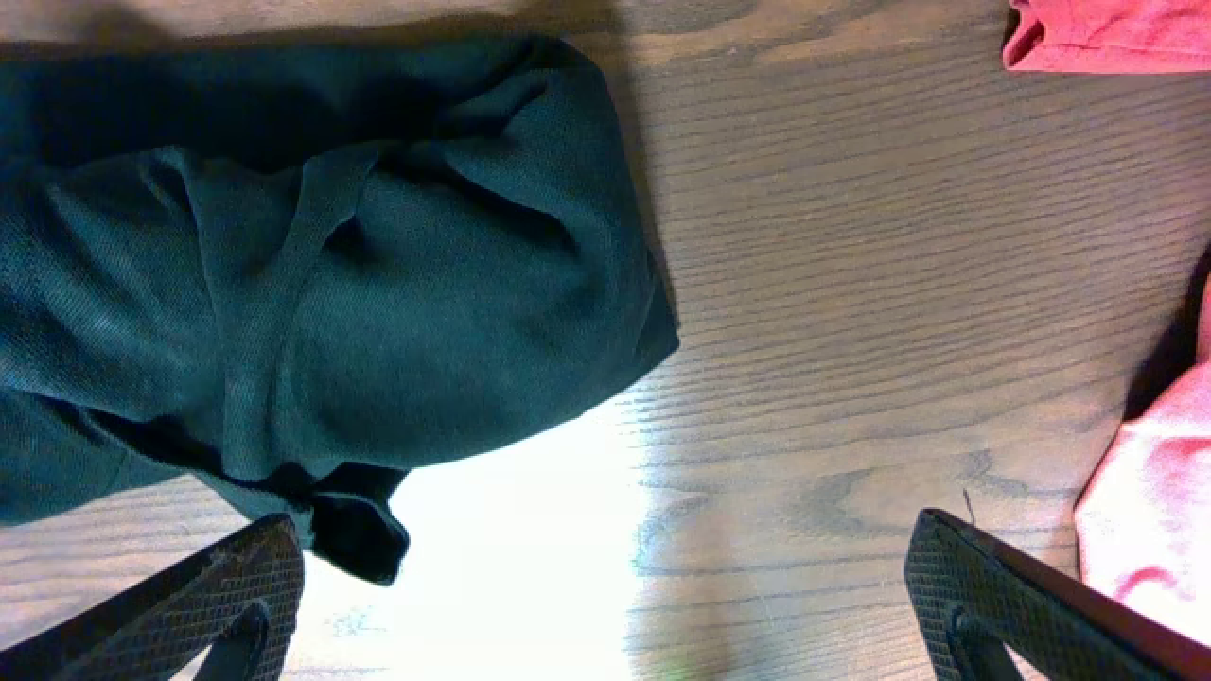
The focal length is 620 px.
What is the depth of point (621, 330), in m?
0.19
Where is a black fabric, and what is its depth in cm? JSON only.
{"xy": [330, 282], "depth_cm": 16.1}
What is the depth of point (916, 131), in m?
0.22
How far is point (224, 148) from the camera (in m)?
0.20
